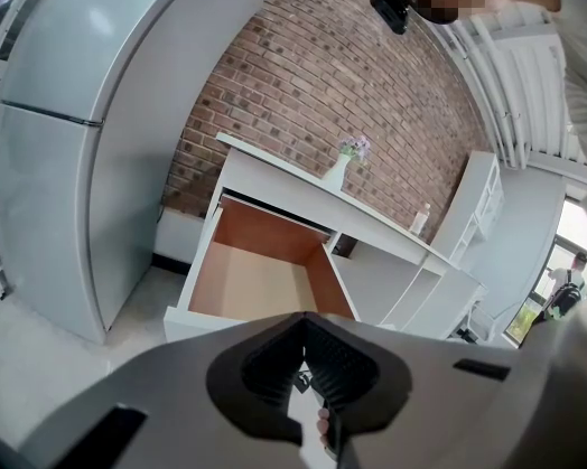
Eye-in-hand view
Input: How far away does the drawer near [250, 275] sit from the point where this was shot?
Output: About 38.3 cm
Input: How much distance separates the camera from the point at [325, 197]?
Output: About 38.4 cm
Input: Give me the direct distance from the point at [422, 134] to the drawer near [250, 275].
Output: About 148.6 cm
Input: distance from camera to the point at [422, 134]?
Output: About 96.0 cm
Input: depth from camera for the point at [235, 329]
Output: About 7.7 cm
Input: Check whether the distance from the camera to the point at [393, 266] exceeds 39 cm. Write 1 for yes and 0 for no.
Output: 1
